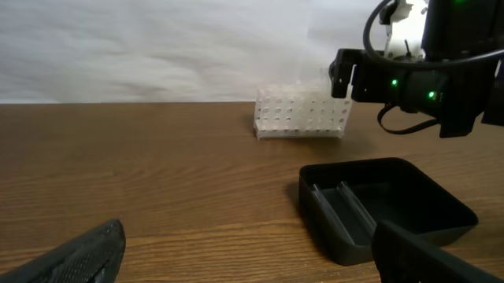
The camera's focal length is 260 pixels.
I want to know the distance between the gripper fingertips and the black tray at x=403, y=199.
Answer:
It measures 36.4 cm.
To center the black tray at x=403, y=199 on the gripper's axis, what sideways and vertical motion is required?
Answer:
Move the gripper 21.7 cm right and 16.8 cm down.
